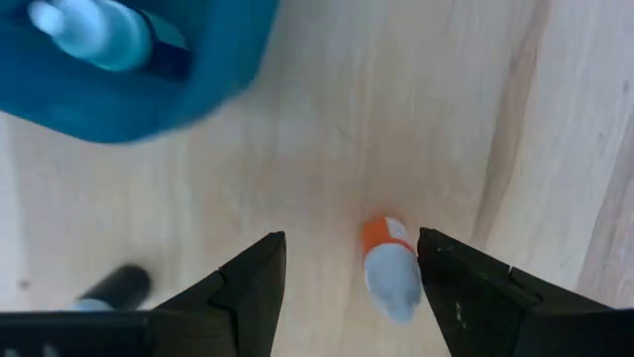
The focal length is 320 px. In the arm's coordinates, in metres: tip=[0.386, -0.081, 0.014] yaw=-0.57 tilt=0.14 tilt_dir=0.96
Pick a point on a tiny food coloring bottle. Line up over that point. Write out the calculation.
Tiny food coloring bottle: pixel (388, 276)
Where the gripper would land: (344, 216)
Gap right in the image ≈ 0.011 m
Gap up in the image ≈ -0.006 m
Image right, in the arm's axes = (cos(yaw), sin(yaw)) = (cos(-0.57), sin(-0.57)) = (0.842, -0.540)
Image up, in the arm's axes = (-sin(yaw), cos(yaw)) = (0.540, 0.842)
Move = gap right × image right + gap up × image up = 0.011 × (0.842, -0.540) + (-0.006) × (0.540, 0.842) = (0.006, -0.011) m
New position = tip + move = (0.386, -0.081) + (0.006, -0.011) = (0.392, -0.092) m
Length of the move = √(0.006² + (-0.011)²) = 0.013 m
Lined up before the move (within 0.02 m)? 0.013 < 0.02, so yes
